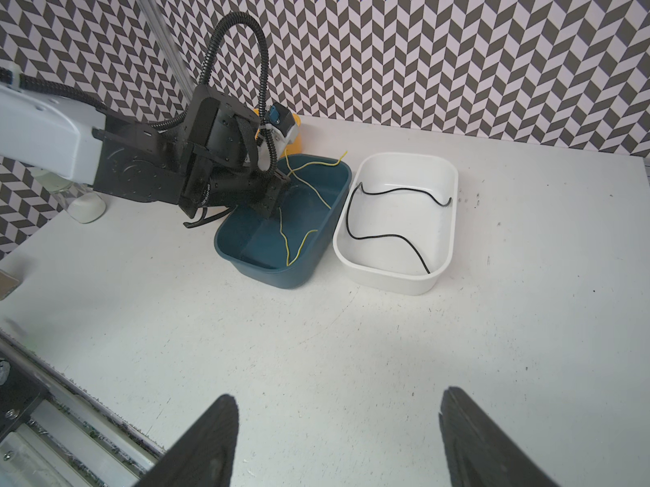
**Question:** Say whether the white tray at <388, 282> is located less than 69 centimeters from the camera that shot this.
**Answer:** yes

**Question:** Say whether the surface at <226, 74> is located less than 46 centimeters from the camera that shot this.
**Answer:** no

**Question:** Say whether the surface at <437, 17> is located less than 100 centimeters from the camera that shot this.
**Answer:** yes

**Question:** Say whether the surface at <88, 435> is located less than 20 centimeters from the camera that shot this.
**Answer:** no

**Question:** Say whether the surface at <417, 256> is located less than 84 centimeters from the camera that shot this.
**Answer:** yes

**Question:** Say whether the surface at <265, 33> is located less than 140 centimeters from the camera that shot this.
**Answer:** yes

